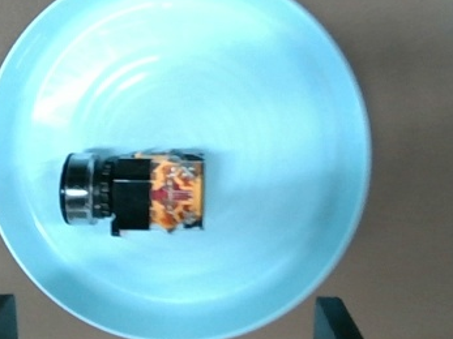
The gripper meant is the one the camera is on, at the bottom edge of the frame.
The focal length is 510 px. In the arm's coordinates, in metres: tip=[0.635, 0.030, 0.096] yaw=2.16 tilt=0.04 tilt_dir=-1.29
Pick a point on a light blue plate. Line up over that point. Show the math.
Light blue plate: pixel (169, 55)
Where the gripper would land: (184, 241)
Error right in the picture: about -0.006 m
Error up in the picture: about 0.094 m
Picture right, in the arm's axes = (cos(yaw), sin(yaw)) = (cos(2.16), sin(2.16)) = (-0.556, 0.831)
Picture up, in the arm's axes = (-sin(yaw), cos(yaw)) = (-0.831, -0.556)
Move = error right * picture right + error up * picture up = -0.006 * (-0.556, 0.831) + 0.094 * (-0.831, -0.556) = (-0.075, -0.057) m
Target = tip + move = (0.635, 0.030) + (-0.075, -0.057) = (0.560, -0.027) m
Distance to move = sqrt((-0.075)^2 + (-0.057)^2) = 0.094 m
Lined up before moving (within 0.02 m)? 0.094 >= 0.02, so no
